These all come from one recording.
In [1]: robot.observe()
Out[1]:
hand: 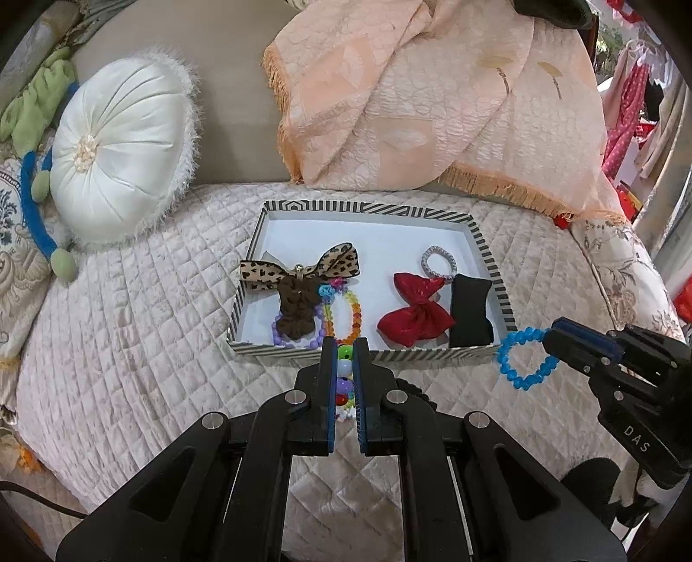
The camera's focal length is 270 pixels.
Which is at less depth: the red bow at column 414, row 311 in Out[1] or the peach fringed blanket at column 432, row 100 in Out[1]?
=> The red bow.
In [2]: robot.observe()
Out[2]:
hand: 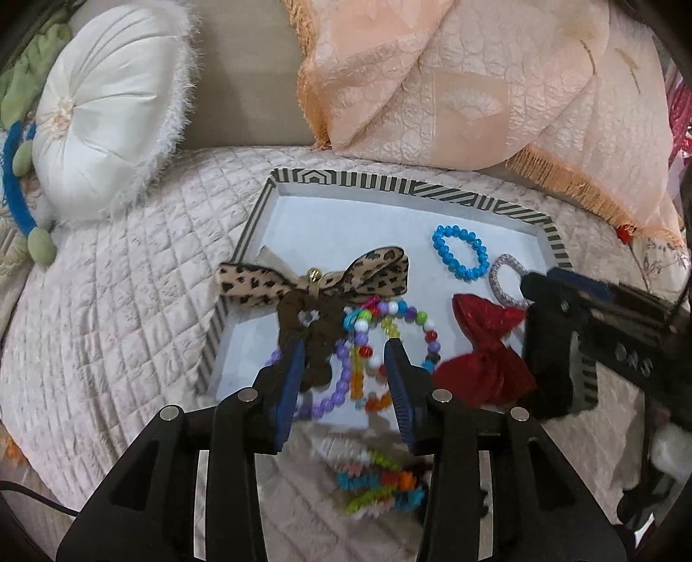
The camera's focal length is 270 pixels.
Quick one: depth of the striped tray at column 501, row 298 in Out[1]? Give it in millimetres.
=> Approx. 308 millimeters.
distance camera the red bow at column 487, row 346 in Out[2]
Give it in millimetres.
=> Approx. 182 millimeters.
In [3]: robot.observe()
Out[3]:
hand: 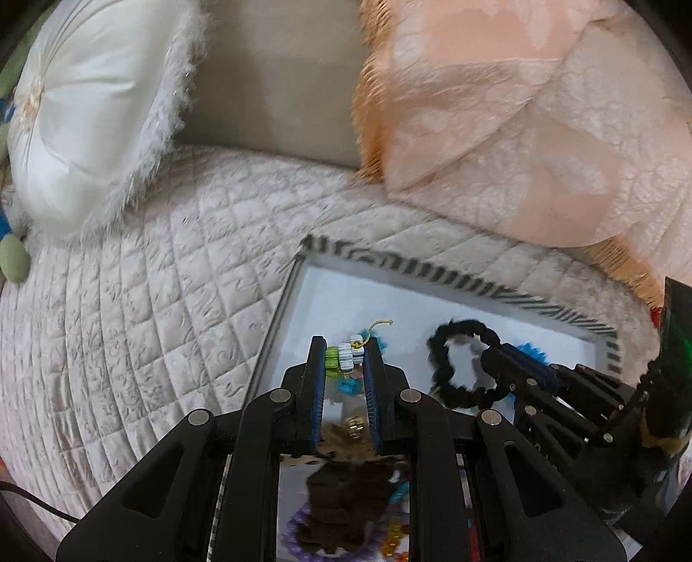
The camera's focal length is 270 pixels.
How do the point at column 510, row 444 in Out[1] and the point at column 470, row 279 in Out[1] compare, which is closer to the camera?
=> The point at column 510, row 444 in Out[1].
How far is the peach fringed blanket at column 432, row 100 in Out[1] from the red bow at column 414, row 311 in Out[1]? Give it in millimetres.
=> Approx. 351 millimeters.
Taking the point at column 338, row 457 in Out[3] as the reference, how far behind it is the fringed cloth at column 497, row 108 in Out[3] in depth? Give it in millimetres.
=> Approx. 26 millimeters.
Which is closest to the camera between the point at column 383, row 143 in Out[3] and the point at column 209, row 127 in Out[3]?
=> The point at column 383, row 143 in Out[3].
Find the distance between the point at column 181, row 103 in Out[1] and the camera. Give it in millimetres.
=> Approx. 308 millimeters.
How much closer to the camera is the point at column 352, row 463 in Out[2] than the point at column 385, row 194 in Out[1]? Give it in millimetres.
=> 319 millimeters.
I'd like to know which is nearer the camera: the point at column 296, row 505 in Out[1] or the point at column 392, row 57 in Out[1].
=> The point at column 296, row 505 in Out[1].
